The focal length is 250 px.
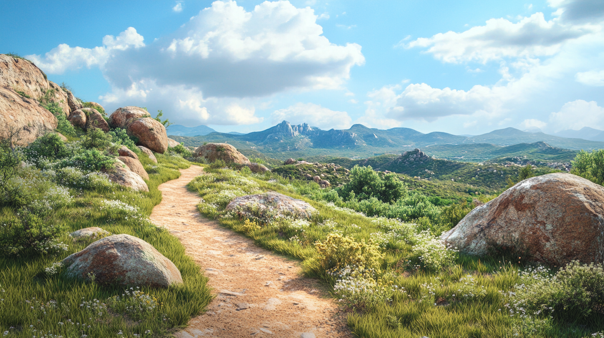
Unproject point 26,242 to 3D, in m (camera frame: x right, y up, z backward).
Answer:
(-5.06, -1.35, -4.68)

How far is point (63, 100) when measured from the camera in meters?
21.9

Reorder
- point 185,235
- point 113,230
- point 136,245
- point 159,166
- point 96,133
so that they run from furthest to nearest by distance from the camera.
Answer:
point 159,166 → point 96,133 → point 185,235 → point 113,230 → point 136,245

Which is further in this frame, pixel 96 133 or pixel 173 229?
pixel 96 133

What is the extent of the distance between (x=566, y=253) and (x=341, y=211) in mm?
7874

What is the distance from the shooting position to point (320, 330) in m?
3.79

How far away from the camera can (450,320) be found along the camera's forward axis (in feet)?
12.4

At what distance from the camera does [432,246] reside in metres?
6.43

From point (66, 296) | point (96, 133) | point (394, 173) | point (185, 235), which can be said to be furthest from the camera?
point (394, 173)

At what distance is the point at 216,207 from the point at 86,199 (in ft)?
13.9

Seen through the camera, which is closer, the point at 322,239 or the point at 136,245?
the point at 136,245

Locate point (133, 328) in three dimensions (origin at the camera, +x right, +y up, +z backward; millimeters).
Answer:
(-2142, -2036, -3240)

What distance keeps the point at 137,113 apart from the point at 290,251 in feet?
87.2

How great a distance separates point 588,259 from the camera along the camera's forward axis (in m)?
5.25

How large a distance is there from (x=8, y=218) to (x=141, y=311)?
16.2 feet

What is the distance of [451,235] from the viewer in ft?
25.1

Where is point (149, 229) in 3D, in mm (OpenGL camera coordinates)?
(-4221, -1678, -7027)

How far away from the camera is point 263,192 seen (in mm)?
12680

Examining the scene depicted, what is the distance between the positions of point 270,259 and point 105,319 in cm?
387

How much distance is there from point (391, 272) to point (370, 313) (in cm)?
152

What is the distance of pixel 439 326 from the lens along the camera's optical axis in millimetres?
3732

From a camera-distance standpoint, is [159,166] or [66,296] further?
[159,166]

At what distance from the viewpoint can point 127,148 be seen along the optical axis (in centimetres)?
1609
